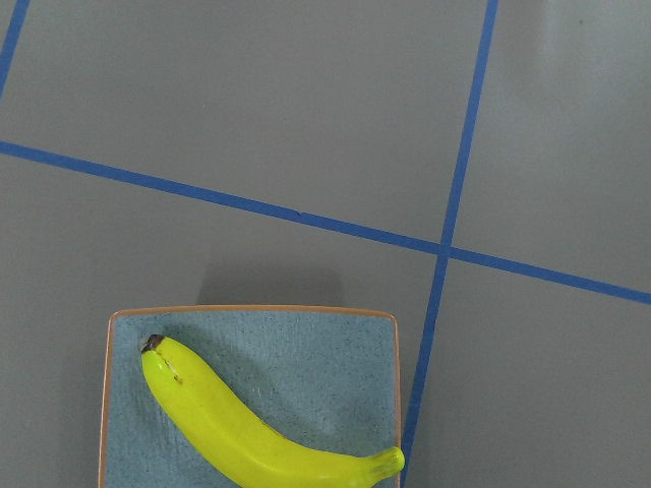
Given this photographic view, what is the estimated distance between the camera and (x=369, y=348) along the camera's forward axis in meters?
0.35

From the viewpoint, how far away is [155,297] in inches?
15.63

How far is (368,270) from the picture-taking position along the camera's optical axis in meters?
0.42

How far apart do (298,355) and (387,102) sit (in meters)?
0.24

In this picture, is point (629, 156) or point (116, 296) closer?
point (116, 296)

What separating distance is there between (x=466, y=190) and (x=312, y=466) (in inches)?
10.57

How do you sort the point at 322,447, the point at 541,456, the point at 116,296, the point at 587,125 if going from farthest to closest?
the point at 587,125
the point at 541,456
the point at 116,296
the point at 322,447

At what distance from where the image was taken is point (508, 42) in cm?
44.9

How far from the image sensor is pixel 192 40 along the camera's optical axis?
0.42 metres

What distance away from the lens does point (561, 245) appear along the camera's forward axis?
441 mm

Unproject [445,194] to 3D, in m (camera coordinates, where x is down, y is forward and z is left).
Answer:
(-0.047, 0.432, -0.109)

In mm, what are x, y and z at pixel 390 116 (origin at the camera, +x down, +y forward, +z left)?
(-118, 431, -59)

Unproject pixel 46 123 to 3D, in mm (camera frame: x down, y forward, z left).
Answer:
(-104, 398, 236)

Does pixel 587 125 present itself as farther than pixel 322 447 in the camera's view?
Yes

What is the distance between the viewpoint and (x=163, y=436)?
34.3 centimetres

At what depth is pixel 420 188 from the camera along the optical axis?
0.43 meters

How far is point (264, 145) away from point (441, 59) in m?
0.18

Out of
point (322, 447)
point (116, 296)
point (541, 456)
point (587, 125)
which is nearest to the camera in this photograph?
point (322, 447)

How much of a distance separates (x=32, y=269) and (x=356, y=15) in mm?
359

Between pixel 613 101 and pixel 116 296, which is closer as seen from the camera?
pixel 116 296

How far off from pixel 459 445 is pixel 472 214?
0.21 m

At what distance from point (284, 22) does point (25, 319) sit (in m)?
0.34

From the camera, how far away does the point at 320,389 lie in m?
0.36
